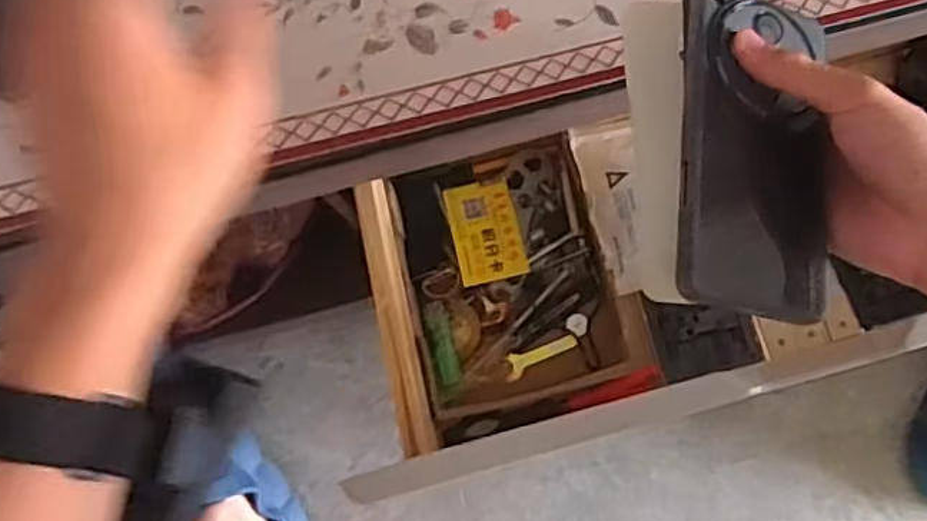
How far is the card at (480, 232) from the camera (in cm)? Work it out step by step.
Opposite edges: (472, 182), (498, 282)
True size across the view ≈ 8.5 cm
Size in pixels = √((498 - 472)² + (282 - 182)²) = 103 px
Focal length ≈ 810 px
Depth = focal length · true size / size in pixels = 810 · 8.5 / 103 = 66.8 cm
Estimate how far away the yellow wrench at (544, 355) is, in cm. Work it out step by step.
Opposite edges: (507, 379), (577, 340)
True size across the view ≈ 6.5 cm
Size in pixels = √((577 - 507)² + (379 - 340)²) = 80 px
Depth = focal length · true size / size in pixels = 810 · 6.5 / 80 = 65.8 cm
